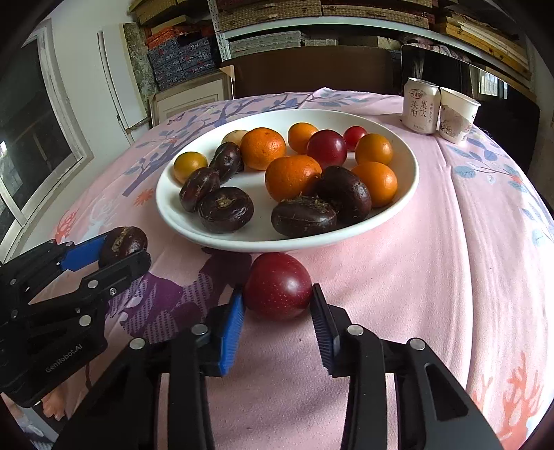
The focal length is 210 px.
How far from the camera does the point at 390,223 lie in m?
0.15

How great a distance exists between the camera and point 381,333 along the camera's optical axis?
0.10 m

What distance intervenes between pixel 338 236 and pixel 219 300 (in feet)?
0.29

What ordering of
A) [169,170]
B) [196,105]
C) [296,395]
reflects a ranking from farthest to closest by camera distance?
[196,105], [169,170], [296,395]

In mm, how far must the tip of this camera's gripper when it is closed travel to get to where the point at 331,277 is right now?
36

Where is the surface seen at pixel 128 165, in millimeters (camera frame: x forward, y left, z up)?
(337, 304, 142)

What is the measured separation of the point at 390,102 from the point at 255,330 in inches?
19.57

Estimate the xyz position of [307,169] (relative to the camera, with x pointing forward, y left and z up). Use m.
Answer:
(0.145, -0.020, 0.047)

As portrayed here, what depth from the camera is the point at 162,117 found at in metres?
1.09

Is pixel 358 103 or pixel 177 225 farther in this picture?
pixel 358 103

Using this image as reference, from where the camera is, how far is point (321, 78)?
81.9 centimetres

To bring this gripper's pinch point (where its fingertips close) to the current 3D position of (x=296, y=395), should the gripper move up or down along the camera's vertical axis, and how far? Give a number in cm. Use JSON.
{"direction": "down", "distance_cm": 4.9}

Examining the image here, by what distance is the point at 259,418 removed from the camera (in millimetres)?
84

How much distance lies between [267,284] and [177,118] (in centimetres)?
60.4

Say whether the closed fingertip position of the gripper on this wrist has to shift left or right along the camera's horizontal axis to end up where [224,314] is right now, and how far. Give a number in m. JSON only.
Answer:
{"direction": "left", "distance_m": 0.026}

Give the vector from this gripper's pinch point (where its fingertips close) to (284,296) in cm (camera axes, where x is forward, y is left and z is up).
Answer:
(-2.5, -0.2, 0.6)

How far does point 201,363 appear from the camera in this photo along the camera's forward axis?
6.2 cm

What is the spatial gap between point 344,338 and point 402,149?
0.19m

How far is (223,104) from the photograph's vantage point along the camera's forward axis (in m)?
0.46

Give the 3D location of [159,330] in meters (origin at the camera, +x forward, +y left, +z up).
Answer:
(0.126, 0.086, -0.068)

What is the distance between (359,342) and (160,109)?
5.062 ft

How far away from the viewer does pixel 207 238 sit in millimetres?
120

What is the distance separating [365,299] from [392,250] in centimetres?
4.5

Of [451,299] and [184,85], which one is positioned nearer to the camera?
[451,299]

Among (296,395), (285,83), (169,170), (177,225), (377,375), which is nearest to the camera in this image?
(377,375)

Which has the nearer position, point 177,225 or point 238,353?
point 238,353

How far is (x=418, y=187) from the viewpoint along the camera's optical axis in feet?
0.58
